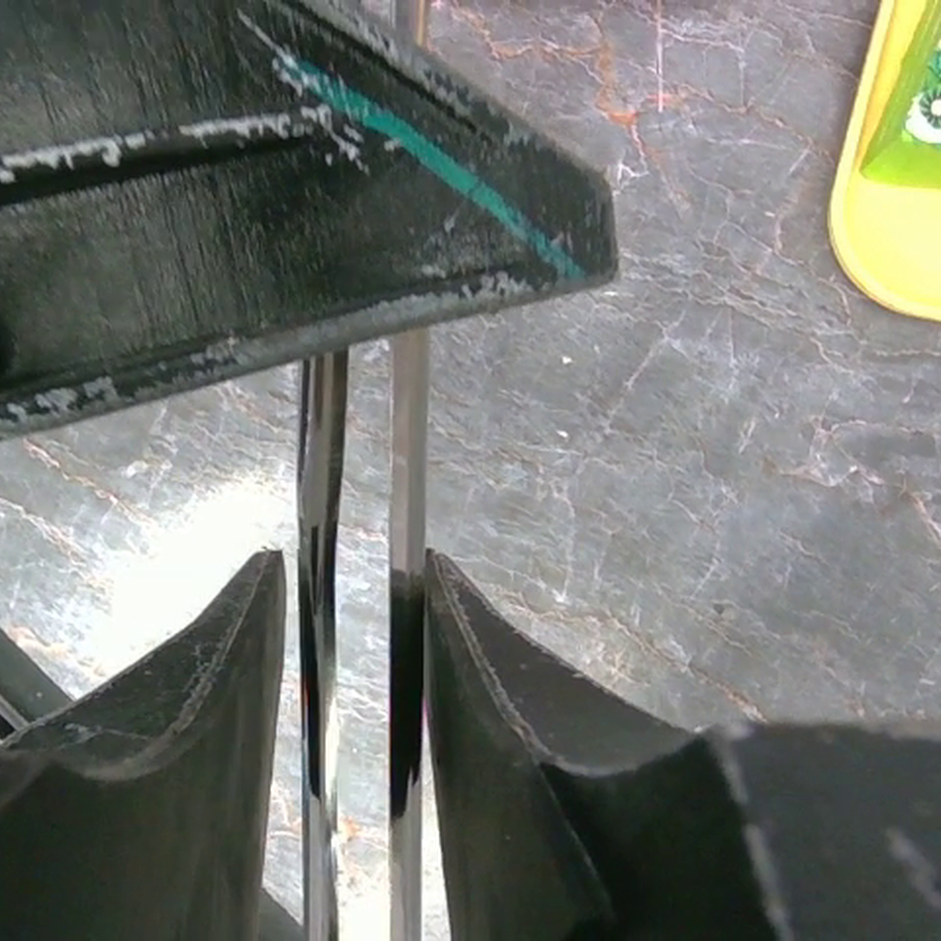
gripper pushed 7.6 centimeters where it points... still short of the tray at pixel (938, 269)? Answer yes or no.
Yes.
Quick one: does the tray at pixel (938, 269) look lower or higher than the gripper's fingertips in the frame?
Higher.
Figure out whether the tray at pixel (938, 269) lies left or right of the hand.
Right.
